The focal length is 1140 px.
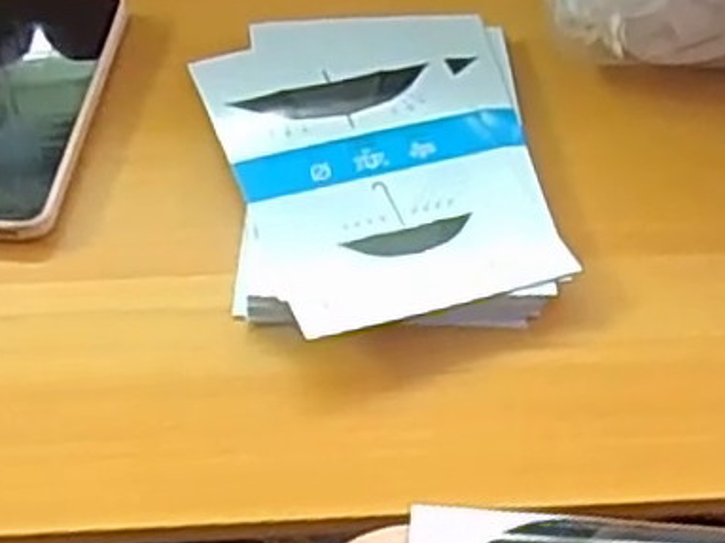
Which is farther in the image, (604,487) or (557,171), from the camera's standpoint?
(557,171)

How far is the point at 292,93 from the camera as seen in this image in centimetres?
53.3

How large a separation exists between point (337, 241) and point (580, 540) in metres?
0.238

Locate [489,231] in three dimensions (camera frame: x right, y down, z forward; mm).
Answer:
(55, -17, 484)

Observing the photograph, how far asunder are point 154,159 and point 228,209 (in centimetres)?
4.6

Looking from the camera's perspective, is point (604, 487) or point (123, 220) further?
point (123, 220)

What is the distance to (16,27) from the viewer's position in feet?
1.855

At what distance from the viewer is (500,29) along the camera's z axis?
582mm

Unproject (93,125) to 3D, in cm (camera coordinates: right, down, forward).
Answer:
(-12.3, -6.8, 53.0)

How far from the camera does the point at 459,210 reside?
493 mm

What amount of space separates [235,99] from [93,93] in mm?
70

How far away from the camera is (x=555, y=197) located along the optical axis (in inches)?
20.19

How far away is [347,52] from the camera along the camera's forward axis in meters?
0.560

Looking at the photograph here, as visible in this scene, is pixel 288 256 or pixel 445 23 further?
pixel 445 23

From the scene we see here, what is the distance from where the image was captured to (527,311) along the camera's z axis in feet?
1.555

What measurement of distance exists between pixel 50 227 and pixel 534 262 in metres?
0.205

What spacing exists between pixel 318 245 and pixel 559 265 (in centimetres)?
10.0

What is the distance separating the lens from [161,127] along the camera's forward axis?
0.534m

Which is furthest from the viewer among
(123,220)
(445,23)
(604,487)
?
(445,23)

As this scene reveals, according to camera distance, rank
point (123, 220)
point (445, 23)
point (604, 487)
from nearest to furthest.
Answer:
point (604, 487)
point (123, 220)
point (445, 23)

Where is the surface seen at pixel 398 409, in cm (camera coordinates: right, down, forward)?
(1.5, 5.4, 45.7)

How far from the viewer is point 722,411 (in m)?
0.458

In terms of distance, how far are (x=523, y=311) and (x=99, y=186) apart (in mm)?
194
